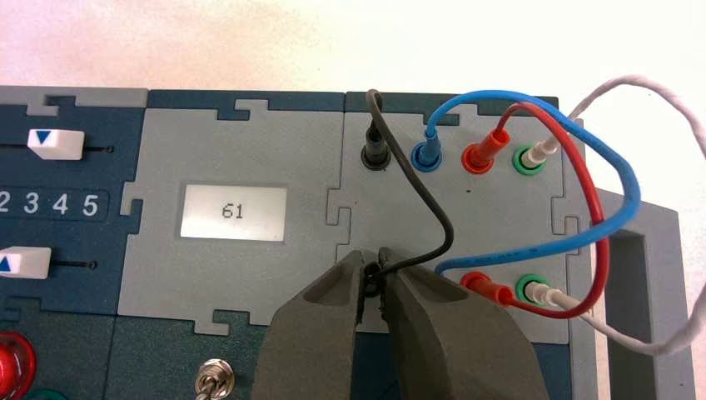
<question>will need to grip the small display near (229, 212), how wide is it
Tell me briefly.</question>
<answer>The small display near (229, 212) is roughly 2.5 centimetres across.</answer>
